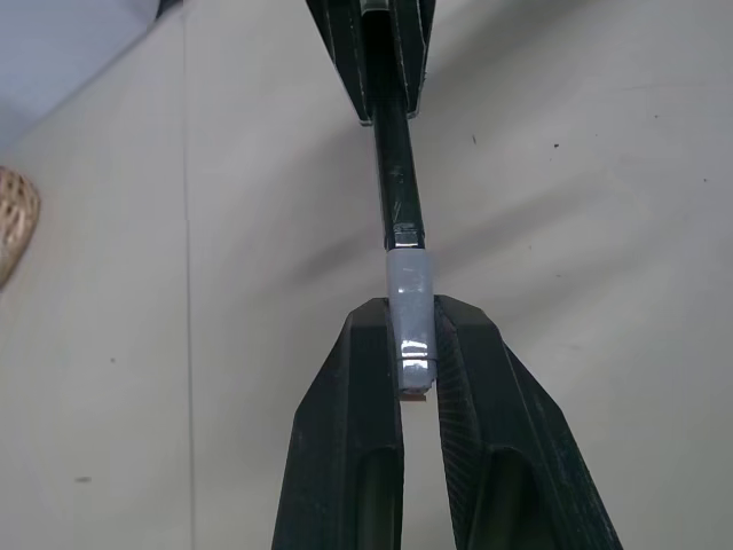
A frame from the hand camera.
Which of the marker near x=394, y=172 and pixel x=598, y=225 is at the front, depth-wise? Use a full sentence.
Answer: Out of the marker near x=394, y=172 and pixel x=598, y=225, closest to the camera is the marker near x=394, y=172.
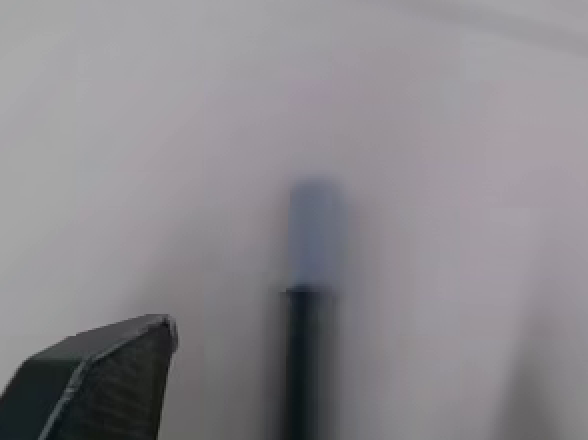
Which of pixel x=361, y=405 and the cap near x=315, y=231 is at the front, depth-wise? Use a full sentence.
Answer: Out of pixel x=361, y=405 and the cap near x=315, y=231, closest to the camera is pixel x=361, y=405.
